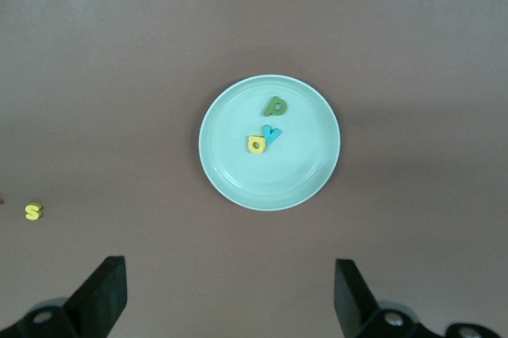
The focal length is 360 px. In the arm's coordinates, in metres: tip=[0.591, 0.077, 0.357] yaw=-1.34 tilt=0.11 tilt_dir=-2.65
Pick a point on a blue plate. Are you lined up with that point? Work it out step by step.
Blue plate: pixel (276, 179)
Where the gripper would land: (240, 124)
Offset right in the image ~ 0.053 m
Offset up in the image ~ -0.085 m
Image right, in the arm's axes = (cos(yaw), sin(yaw)) = (cos(-1.34), sin(-1.34)) = (0.229, -0.973)
Image up, in the arm's axes = (-sin(yaw), cos(yaw)) = (0.973, 0.229)
Move = offset right * image right + offset up * image up = 0.053 * (0.229, -0.973) + (-0.085) * (0.973, 0.229) = (-0.071, -0.071) m
Goal = tip + move = (0.591, 0.077) + (-0.071, -0.071) = (0.520, 0.006) m
Length of the move = sqrt((-0.071)**2 + (-0.071)**2) = 0.100 m
Lined up (within 0.02 m)? 0.100 >= 0.02, so no
